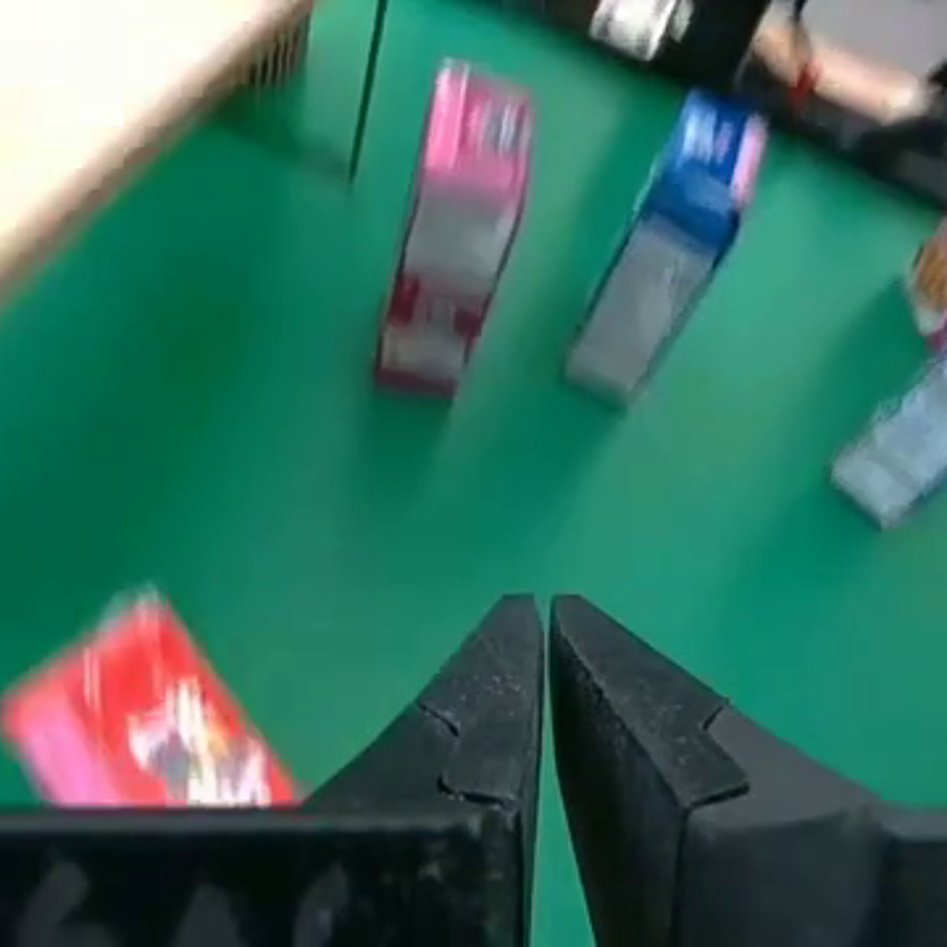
Operator: Please find the distance between the red box at (132,711) and the gripper's fingertips.
A) 110 mm
B) 50 mm
C) 23 mm
Robot: A
